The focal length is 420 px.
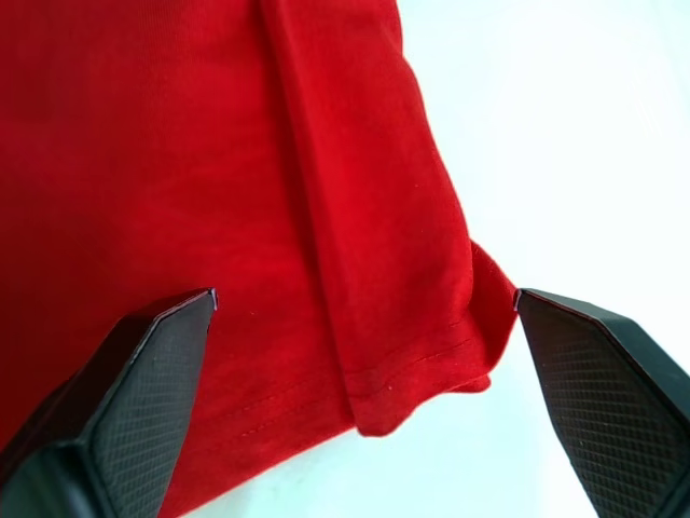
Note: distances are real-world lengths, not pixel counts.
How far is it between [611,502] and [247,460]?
72mm

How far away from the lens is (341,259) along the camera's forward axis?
0.109 metres

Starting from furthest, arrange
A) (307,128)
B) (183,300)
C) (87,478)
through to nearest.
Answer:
(307,128)
(183,300)
(87,478)

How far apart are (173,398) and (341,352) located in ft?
0.138

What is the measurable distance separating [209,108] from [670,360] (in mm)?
112

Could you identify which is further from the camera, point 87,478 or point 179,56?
point 179,56

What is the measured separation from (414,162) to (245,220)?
52 mm

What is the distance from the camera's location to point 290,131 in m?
0.119

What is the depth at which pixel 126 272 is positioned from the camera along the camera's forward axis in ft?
0.317

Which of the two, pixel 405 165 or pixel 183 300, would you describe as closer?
pixel 183 300

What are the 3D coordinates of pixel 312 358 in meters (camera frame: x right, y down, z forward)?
(-0.008, 0.025, 0.105)

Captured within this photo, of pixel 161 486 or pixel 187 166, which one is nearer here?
pixel 161 486

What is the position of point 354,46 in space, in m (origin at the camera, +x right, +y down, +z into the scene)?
(0.003, -0.063, 0.126)

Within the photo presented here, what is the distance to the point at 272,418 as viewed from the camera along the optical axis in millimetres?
99

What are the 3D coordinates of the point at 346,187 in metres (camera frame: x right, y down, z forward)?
(0.001, -0.019, 0.117)

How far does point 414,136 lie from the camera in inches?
4.97

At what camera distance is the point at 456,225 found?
118 mm

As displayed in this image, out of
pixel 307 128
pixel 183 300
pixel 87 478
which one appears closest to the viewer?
pixel 87 478

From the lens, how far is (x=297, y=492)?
0.102 m

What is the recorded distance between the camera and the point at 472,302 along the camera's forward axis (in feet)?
0.386

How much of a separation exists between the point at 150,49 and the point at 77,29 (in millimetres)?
16

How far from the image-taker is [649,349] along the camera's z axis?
6.6 centimetres
